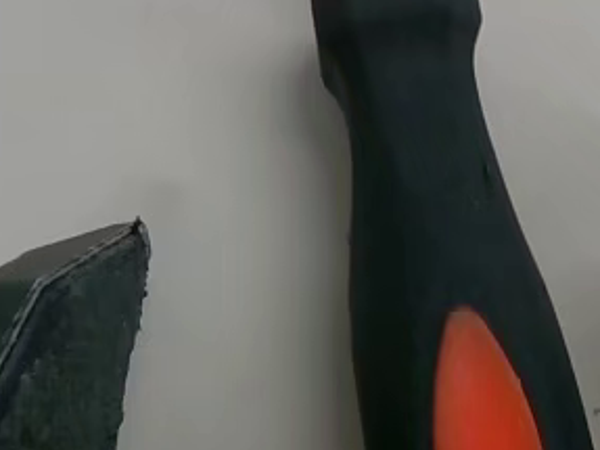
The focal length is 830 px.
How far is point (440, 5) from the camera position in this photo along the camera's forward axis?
0.10 metres

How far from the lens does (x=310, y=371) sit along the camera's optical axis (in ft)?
0.35

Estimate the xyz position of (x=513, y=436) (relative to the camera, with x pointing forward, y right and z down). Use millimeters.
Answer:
(84, 22, 22)

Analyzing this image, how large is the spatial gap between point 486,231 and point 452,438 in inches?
0.94

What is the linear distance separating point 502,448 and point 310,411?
29 mm

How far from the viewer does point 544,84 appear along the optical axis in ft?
0.38

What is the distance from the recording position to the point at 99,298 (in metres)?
0.09

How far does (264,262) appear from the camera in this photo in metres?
0.11

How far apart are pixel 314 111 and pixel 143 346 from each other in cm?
3.9

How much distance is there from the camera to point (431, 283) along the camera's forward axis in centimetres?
9.1

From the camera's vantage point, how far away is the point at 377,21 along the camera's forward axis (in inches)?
4.10

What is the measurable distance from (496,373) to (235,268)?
40mm

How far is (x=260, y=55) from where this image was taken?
4.73 inches

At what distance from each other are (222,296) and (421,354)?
1.29 inches

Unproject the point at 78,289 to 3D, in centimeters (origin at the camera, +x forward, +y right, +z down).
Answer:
(8.0, -2.0, 0.6)

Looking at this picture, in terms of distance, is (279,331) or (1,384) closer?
(1,384)

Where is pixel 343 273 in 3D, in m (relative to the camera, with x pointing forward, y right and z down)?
(0.110, 0.006, 0.006)

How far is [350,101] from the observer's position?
106 millimetres

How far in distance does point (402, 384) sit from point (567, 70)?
0.180ft
